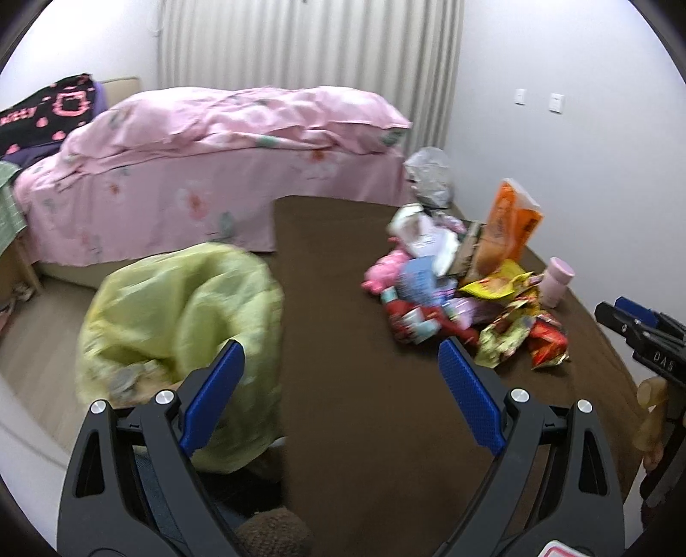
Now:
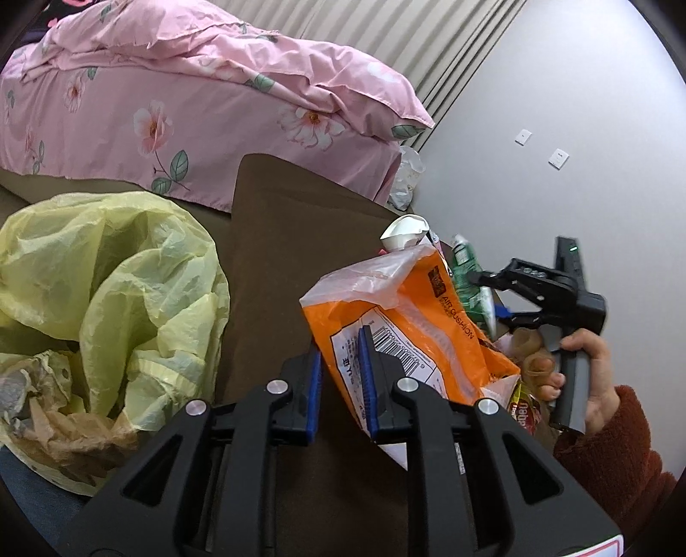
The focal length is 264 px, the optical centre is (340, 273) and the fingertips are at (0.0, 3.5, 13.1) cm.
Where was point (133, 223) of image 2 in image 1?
[203, 262]
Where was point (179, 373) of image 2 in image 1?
[252, 340]
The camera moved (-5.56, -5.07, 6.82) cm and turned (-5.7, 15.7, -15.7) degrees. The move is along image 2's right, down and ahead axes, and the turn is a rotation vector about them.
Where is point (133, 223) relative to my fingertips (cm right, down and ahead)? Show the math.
Same point in image 1: (203, 262)
Lens distortion: too large to triangulate
Depth ≈ 15.7 cm
Right of the camera ≈ -16.2 cm
Down from the camera ≈ -3.9 cm
Offset = (right, down, depth) - fingertips = (-16.2, -3.9, 15.7) - (0.0, 3.5, 13.1) = (-16.2, -7.4, 2.6) cm
Would the fingertips close on that exact spot? no
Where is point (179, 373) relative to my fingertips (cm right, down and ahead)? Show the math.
Same point in image 1: (252, 340)
Lens distortion: too large to triangulate
Depth ≈ 12.1 cm
Right of the camera ≈ -9.1 cm
Down from the camera ≈ 5.6 cm
Offset = (right, down, depth) - fingertips = (-9.1, 5.6, 12.1) - (0.0, 3.5, 13.1) = (-9.1, 2.1, -1.0) cm
Would the fingertips close on that exact spot? no
